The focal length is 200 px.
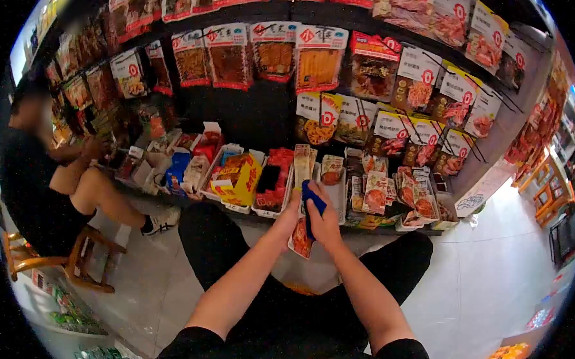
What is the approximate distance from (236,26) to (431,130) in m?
0.870

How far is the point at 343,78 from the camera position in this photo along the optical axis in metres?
0.608

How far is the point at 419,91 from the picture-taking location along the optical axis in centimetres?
55.5

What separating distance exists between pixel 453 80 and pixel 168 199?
1.325m

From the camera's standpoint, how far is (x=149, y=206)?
0.835 meters

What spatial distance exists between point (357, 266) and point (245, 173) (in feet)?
1.743

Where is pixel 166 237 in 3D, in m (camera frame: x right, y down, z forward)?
(-0.647, 0.316, 0.890)

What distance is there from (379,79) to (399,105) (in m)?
0.137

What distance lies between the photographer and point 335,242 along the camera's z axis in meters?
0.399

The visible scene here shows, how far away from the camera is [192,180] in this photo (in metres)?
0.813

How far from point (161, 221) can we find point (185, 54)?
790mm

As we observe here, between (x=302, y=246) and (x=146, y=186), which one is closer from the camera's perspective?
(x=302, y=246)

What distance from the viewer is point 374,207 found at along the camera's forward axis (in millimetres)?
682

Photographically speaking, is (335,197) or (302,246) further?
(335,197)

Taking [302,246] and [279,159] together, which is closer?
[302,246]

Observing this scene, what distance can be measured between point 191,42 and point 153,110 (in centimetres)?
39.8

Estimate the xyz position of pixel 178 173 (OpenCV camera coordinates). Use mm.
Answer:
(-518, -26, 837)

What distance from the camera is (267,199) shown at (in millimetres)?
756

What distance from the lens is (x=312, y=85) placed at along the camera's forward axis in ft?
2.043

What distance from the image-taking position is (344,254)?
371 mm

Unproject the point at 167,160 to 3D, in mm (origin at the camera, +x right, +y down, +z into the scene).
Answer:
(-607, -90, 871)
